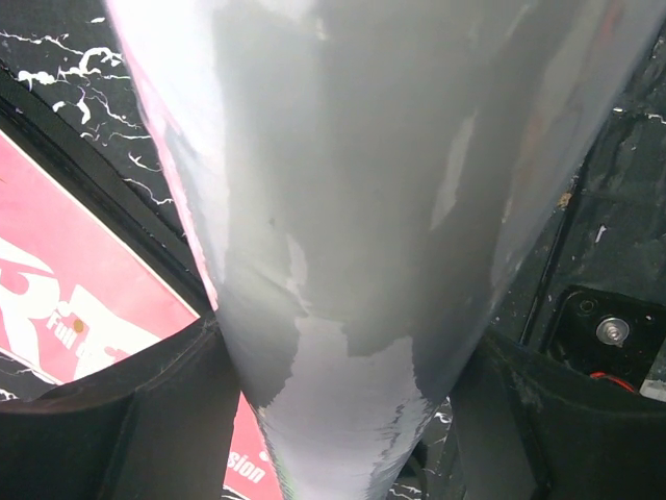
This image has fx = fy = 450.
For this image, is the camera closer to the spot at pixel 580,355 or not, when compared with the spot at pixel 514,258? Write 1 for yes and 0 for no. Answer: 0
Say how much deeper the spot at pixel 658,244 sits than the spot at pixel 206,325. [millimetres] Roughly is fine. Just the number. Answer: 156
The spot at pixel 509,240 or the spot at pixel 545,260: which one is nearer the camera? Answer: spot at pixel 509,240
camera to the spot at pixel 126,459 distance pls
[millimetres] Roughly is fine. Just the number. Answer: 68
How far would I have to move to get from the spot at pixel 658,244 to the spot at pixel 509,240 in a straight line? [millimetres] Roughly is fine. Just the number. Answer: 277
